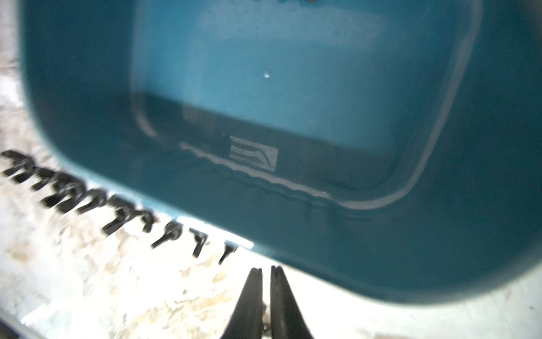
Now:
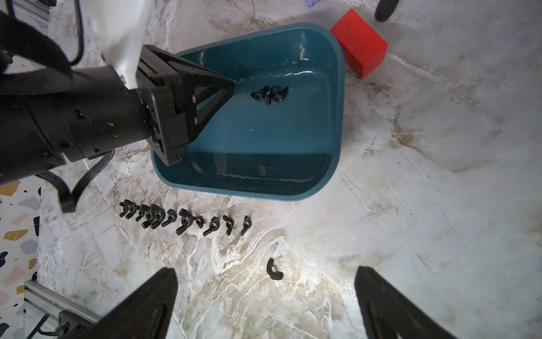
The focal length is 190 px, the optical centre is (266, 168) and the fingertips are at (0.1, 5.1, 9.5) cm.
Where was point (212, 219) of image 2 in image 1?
[170, 223]
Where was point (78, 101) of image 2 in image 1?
out of view
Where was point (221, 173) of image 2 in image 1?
[192, 149]
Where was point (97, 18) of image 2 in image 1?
out of view
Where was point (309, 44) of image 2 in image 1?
out of view
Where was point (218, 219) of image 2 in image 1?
[181, 227]
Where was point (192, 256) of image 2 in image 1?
[131, 265]
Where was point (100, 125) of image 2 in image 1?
out of view
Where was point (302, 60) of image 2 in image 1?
out of view
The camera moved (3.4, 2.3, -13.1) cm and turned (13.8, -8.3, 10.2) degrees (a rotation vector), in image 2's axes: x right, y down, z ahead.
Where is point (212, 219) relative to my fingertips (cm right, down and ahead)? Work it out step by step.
Same point in image 1: (170, 223)
Lens distortion: small
With the camera's turn undone = (170, 223) rotated by (-13.8, 8.3, -10.2) degrees = (209, 287)
Parallax in y = 287 - 219 = 68 px
Pixels from centre = 287 - 168 = 119 px
Depth = (focal length * move down - pixels from centre * move ahead) / parallax = (190 * 2.3 - 119 * (-13.1)) / 68 = (437 - (-1558.9)) / 68 = 1995.9 / 68 = 29.4 cm
Right of the camera ≈ -8.4 cm
Down from the camera ≈ 7.4 cm
Offset = (right, down, depth) - fingertips = (-8.4, 7.4, 29.4) - (0.1, 5.1, 9.5) = (-8.5, 2.3, 19.9) cm
If I closed now, would that point be between the fingertips? no
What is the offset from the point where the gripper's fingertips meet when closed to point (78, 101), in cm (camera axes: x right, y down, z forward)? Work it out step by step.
Same point in image 1: out of view, so can't triangulate
Depth by eye ≈ 11.7 cm
Right of the camera ≈ -11.6 cm
Down from the camera ≈ -3.8 cm
Offset = (right, down, depth) - fingertips = (-11.6, -3.8, 11.7) - (0.1, 5.1, 9.5) = (-11.7, -8.9, 2.2) cm
If I closed now, would that point be between the fingertips? no
